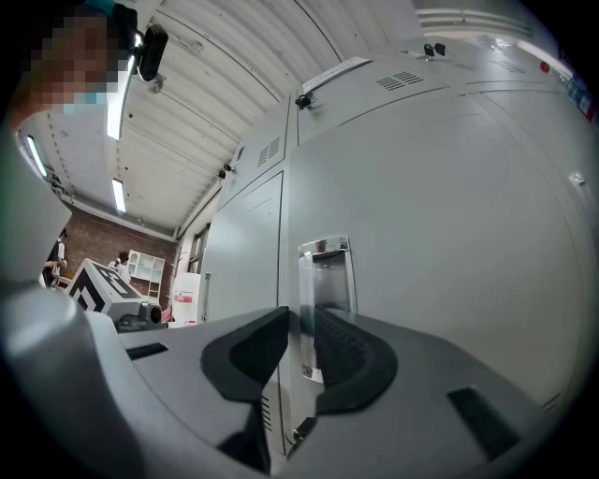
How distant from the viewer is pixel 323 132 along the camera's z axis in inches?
7.38

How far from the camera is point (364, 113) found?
5.90 inches

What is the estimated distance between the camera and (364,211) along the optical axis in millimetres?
122

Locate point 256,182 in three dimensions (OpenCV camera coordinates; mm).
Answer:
(-86, -109, 260)

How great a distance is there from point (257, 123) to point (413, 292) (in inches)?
27.35

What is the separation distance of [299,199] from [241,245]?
12.7cm

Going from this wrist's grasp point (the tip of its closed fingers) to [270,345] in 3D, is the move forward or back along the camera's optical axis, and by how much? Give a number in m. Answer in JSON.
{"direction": "back", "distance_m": 0.029}

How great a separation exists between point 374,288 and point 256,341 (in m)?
0.09

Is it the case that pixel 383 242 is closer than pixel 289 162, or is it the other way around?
pixel 383 242

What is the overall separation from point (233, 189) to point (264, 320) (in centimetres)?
34.9

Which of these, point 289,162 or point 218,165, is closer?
point 289,162

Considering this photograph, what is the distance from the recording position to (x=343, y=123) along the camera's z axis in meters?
0.17

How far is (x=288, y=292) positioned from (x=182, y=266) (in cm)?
409.9

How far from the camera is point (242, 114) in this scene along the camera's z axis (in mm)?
1202

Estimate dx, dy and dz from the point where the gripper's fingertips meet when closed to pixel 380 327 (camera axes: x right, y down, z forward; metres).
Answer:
(0.050, -0.005, -0.044)

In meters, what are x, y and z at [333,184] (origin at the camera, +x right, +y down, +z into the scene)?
(0.035, -0.057, 0.144)

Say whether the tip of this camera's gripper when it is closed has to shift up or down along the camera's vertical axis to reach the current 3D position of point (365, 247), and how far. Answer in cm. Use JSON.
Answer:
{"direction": "up", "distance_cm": 4.5}

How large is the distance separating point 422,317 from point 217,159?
2.38m

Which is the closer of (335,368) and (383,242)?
(335,368)

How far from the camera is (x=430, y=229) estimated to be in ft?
0.31

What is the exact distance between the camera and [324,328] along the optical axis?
3.39 inches

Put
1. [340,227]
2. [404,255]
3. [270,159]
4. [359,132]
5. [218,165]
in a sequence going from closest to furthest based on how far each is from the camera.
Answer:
[404,255], [340,227], [359,132], [270,159], [218,165]

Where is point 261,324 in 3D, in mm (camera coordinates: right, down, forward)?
(-23, 51, 74)

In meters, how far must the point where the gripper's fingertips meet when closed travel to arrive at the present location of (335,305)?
0.04

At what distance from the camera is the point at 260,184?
9.74 inches

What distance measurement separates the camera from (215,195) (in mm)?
2085

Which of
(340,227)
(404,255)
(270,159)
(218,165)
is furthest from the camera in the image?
(218,165)
